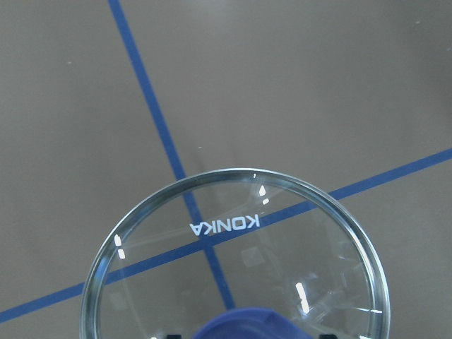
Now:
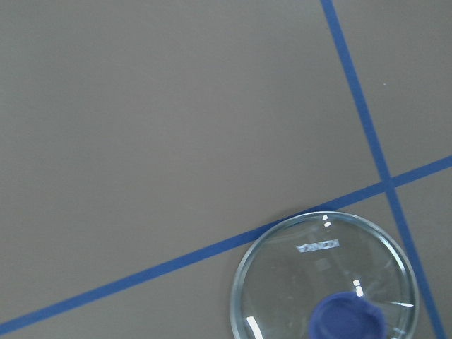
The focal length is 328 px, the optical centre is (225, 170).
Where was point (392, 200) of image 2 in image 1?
[212, 256]
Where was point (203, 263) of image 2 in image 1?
[31, 315]
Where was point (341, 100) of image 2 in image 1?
[160, 162]
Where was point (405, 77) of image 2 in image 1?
[222, 139]
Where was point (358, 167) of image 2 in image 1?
[178, 225]
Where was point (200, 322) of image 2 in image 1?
out of view
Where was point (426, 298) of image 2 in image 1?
out of view
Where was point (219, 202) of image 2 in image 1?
[45, 259]
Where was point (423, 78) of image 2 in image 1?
[241, 140]
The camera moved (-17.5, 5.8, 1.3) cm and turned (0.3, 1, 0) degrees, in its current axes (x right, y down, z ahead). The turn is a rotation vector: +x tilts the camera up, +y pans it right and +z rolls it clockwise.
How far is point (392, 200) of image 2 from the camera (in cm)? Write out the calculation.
Match in image 1: (212, 256)
Lens distortion: small
Corrected for the turn = (212, 256) rotated by (-0.3, -1, 0) degrees = (206, 258)
Shift in x = 206 - 392 = -186 px
Pixels from centre = 206 - 225 = -19 px
Depth = (focal length * move right - pixels from centre * move ahead) / shift = (328 * (-17.5) - (-19) * 1.3) / (-186) = (-5740 - (-24.7)) / (-186) = -5715.3 / (-186) = 30.7 cm
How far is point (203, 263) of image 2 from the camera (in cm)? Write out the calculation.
Match in image 1: (31, 315)
Lens distortion: small
Corrected for the turn = (31, 315) rotated by (-0.3, -1, 0) degrees = (23, 319)
Shift in x = 23 - 203 = -180 px
Pixels from centre = 23 - 225 = -202 px
Depth = (focal length * move right - pixels from centre * move ahead) / shift = (328 * (-17.5) - (-202) * 1.3) / (-180) = (-5740 - (-262.6)) / (-180) = -5477.4 / (-180) = 30.4 cm
